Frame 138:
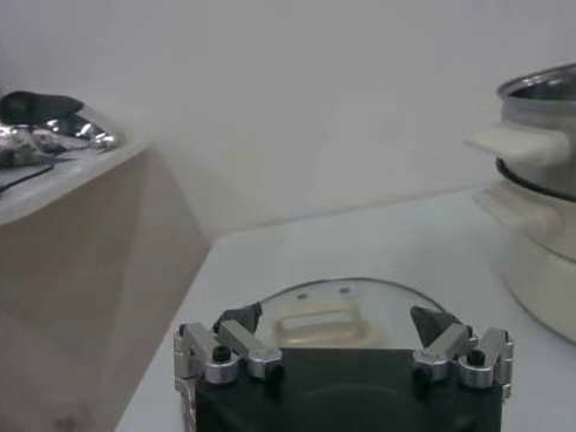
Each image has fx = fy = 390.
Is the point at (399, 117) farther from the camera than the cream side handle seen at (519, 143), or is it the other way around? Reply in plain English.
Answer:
Of the point at (399, 117) and the cream side handle seen at (519, 143), the one farther from the camera is the point at (399, 117).
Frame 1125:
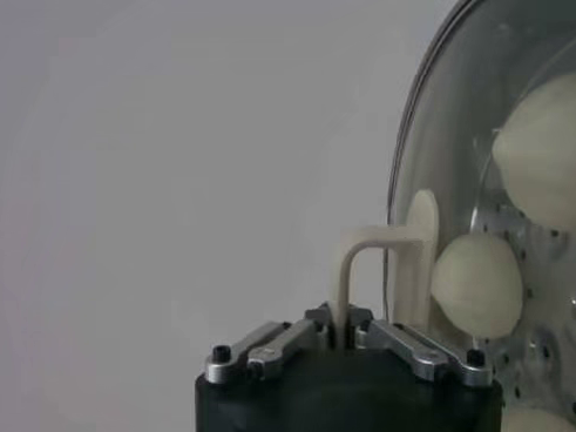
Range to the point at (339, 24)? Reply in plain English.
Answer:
In camera coordinates, the point at (339, 24) has a depth of 18.3 inches.
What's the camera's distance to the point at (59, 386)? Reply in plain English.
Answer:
In camera coordinates, the point at (59, 386) has a depth of 22.1 inches.
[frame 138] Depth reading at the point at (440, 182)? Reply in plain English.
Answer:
The point at (440, 182) is at a depth of 27.1 inches.
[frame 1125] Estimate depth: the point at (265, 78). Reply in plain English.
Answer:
The distance from the camera to the point at (265, 78) is 18.7 inches.
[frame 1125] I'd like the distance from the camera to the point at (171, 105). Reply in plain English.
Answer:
From where the picture was taken, the point at (171, 105) is about 18.8 inches away.
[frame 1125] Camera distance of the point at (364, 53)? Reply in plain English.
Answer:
The photo places the point at (364, 53) at a depth of 18.6 inches.
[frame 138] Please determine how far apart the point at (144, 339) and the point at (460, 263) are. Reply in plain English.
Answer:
Between the point at (144, 339) and the point at (460, 263), the distance is 27.7 inches.
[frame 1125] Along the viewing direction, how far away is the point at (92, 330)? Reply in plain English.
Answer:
The point at (92, 330) appears at a camera distance of 21.4 inches.
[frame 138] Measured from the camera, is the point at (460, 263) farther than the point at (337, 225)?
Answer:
No
